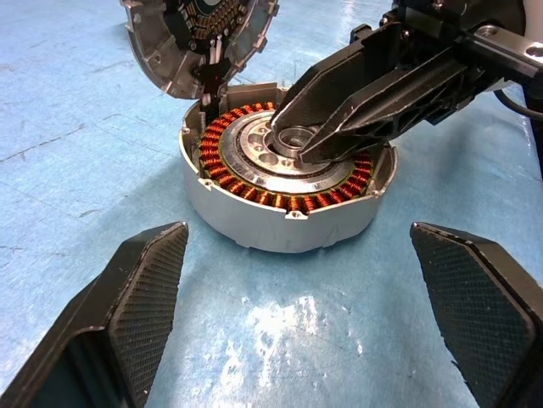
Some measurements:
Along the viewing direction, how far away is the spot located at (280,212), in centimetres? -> 11.3 cm.
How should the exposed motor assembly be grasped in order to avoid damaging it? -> It should be held by the outer rim of its casing, without pressing on the copper windings.
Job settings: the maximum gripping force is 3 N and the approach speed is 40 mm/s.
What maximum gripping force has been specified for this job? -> The specified maximum gripping force is 3 N.
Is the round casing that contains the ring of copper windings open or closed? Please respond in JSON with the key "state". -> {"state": "open"}
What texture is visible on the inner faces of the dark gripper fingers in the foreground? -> A fine, textured grid
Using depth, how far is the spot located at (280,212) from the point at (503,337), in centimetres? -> 6.9 cm.
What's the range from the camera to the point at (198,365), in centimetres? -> 10.4 cm.
